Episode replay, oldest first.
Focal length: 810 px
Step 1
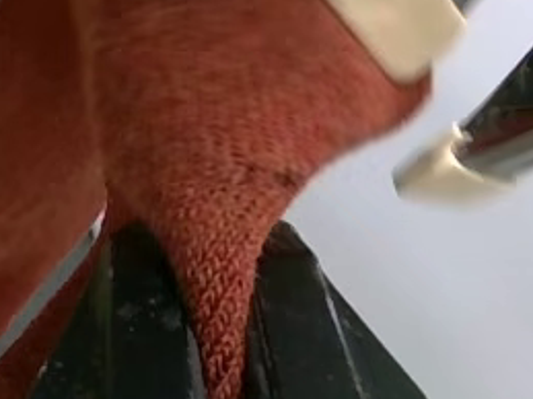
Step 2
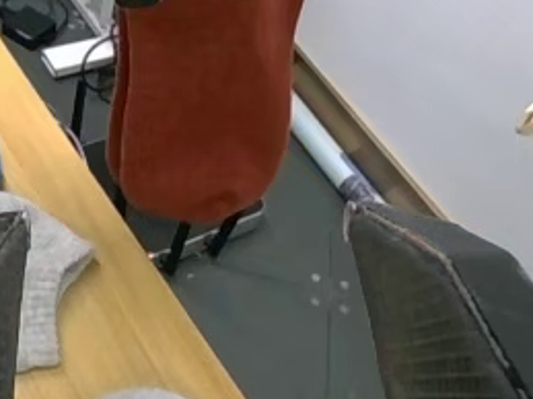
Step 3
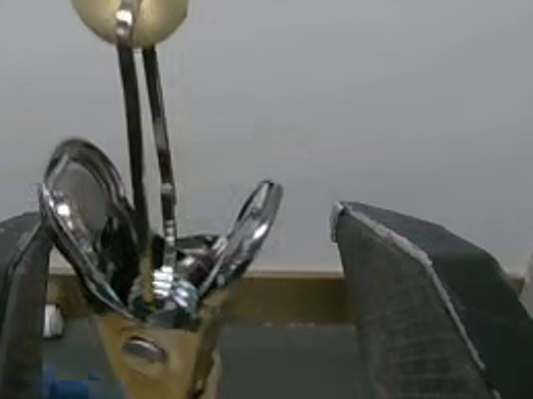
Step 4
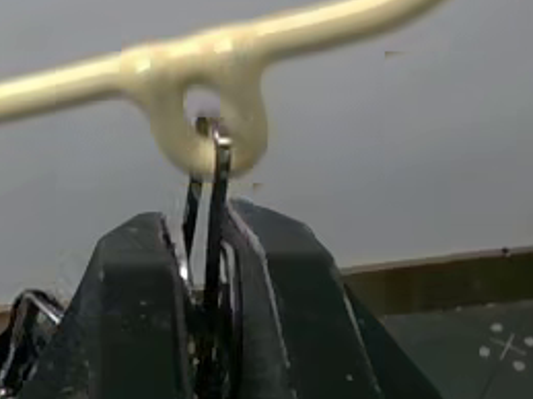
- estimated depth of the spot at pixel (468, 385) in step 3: 75 millimeters
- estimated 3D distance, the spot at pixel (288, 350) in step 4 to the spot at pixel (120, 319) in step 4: 15 millimeters
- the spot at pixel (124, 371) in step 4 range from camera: 69 millimeters
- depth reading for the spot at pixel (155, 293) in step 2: 397 millimeters
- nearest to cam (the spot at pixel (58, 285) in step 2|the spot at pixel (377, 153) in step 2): The spot at pixel (58, 285) in step 2
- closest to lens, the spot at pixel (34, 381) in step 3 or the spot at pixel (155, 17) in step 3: The spot at pixel (34, 381) in step 3
